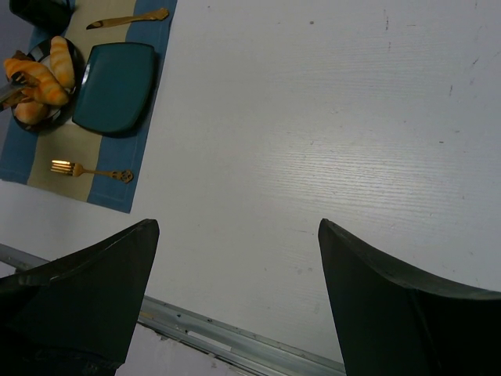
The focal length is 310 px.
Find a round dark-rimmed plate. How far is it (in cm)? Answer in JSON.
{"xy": [59, 115], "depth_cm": 65.8}
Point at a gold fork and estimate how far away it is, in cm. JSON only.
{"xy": [65, 168], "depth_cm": 63.0}
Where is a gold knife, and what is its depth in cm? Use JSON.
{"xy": [159, 15], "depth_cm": 60.7}
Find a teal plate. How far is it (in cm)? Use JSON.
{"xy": [117, 80], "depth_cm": 59.8}
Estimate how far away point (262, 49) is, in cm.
50.6
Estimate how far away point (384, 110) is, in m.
0.418
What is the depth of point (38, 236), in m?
0.644
